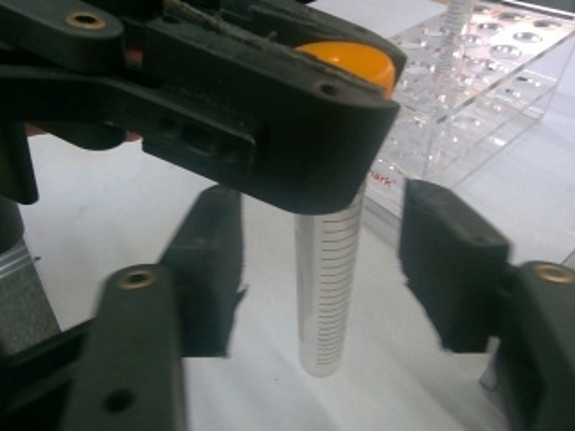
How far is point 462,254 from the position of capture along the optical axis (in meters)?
0.091

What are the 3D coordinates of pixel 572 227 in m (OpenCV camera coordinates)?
(0.163, 0.007, 0.218)

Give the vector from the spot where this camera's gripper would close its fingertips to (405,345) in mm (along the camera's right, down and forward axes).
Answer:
(44, 54, 68)

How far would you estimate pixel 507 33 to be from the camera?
241 millimetres

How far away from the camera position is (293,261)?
0.720 feet

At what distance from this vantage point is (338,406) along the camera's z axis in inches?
6.46

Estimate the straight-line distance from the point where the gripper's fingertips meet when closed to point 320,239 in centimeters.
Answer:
3.3

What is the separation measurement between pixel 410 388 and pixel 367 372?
0.062ft

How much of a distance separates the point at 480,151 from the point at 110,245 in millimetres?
243

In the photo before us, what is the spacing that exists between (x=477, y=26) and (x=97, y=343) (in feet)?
0.927

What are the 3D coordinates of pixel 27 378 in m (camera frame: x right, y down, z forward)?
(-0.050, 0.031, 0.076)

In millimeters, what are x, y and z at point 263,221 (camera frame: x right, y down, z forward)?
(-15, 4, 243)

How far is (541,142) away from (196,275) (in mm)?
277

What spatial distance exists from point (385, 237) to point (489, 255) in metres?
0.136

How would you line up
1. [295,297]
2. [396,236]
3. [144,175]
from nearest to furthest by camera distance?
1. [295,297]
2. [396,236]
3. [144,175]

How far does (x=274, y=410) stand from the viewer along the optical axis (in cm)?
16.6

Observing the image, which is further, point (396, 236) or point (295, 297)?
point (396, 236)

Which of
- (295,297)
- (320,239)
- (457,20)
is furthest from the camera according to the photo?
(457,20)

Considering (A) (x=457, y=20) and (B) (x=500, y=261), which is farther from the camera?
(A) (x=457, y=20)

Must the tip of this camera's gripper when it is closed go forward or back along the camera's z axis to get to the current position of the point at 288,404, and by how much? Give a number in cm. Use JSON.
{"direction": "forward", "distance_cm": 5.4}

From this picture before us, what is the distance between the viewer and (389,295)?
0.653 feet

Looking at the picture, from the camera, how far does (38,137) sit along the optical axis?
1.104ft

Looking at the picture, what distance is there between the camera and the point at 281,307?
0.200m

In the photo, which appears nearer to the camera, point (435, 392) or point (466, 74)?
point (435, 392)

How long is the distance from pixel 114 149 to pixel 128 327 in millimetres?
272

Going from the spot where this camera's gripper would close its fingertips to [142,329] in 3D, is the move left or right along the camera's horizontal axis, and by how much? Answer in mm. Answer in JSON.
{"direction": "left", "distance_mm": 38}

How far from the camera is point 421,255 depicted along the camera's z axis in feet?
0.365
